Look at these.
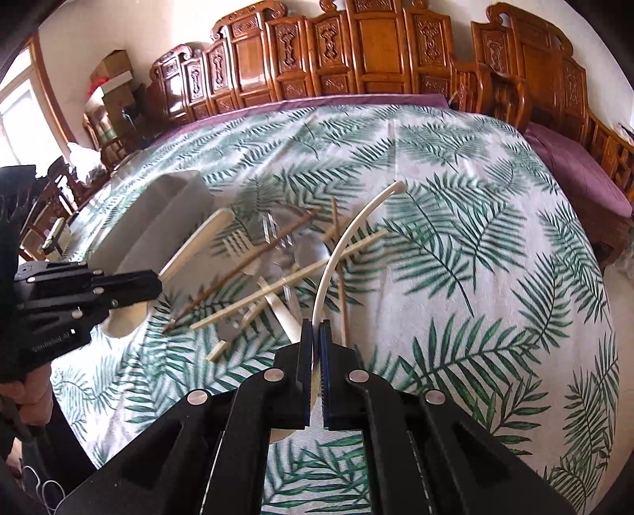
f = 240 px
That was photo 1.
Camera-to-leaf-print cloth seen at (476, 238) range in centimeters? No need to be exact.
21
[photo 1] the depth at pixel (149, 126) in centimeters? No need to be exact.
136
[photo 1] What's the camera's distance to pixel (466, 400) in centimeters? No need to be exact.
13
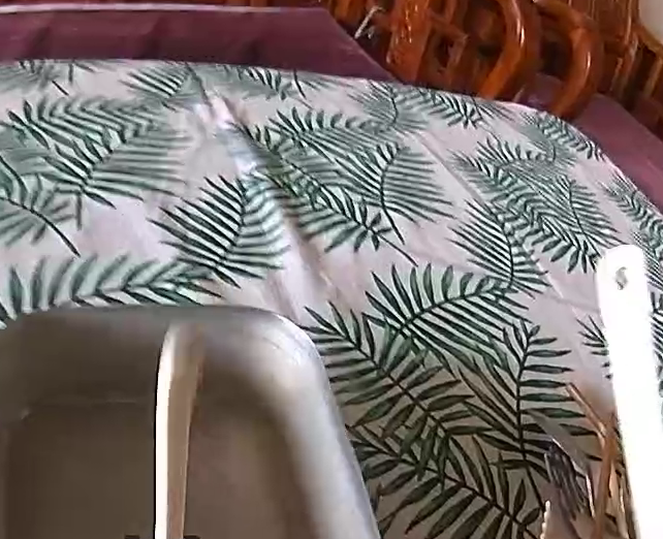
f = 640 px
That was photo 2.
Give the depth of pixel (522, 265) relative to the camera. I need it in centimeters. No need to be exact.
45
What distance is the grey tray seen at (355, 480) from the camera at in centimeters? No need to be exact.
20
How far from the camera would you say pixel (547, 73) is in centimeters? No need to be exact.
93
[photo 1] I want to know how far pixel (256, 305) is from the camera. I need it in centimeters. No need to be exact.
20
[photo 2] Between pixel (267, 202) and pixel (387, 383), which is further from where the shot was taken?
pixel (267, 202)
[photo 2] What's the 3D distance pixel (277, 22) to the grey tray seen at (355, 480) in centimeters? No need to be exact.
104
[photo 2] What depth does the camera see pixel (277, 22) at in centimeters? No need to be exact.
110
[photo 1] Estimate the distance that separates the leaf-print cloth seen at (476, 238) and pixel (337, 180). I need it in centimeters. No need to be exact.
18
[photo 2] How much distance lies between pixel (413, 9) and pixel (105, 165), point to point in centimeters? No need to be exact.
76
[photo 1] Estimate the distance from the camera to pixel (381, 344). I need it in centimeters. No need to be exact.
17
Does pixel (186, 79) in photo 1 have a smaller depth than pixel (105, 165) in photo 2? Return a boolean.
False
